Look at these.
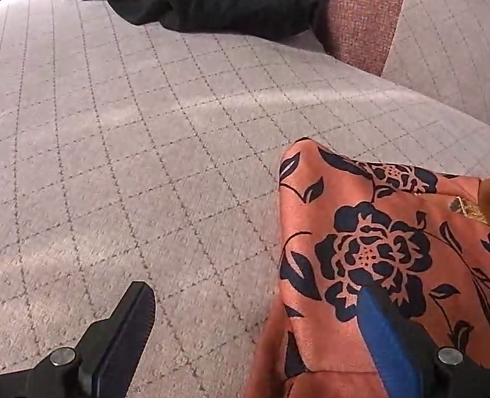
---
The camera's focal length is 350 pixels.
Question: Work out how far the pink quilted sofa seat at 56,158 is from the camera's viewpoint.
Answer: 216 millimetres

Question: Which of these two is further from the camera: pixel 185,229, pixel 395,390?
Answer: Pixel 185,229

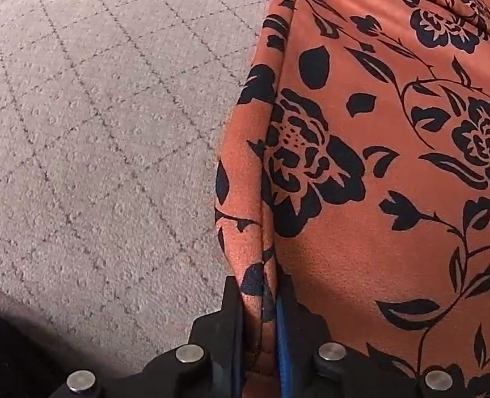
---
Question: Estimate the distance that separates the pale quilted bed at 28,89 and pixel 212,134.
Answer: 95 millimetres

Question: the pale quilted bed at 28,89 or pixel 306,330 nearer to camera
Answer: Pixel 306,330

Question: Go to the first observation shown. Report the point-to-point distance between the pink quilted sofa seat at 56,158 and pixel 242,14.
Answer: 245 millimetres

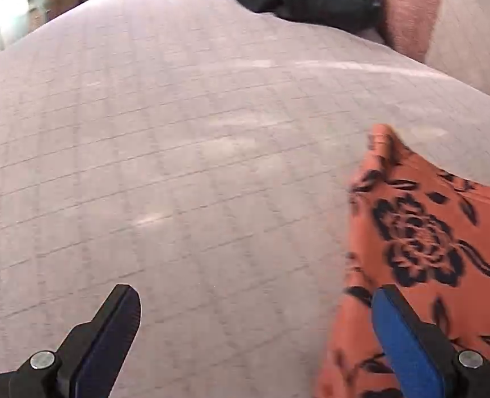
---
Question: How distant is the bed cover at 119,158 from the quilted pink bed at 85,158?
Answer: 30 millimetres

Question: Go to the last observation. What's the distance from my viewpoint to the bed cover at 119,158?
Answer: 272 millimetres

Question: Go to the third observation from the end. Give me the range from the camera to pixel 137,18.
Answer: 346 millimetres

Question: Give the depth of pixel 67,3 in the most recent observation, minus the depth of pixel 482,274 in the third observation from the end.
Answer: 632 millimetres

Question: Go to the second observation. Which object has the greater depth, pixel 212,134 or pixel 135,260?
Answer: Pixel 212,134

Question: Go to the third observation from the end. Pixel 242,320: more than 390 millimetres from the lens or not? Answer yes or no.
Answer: No

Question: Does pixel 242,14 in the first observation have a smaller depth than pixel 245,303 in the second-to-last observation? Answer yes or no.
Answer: No

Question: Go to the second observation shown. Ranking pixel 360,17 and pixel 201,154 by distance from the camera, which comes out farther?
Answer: Pixel 360,17

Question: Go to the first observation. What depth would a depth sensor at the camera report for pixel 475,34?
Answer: 357 millimetres

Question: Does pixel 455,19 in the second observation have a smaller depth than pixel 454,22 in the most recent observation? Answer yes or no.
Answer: Yes

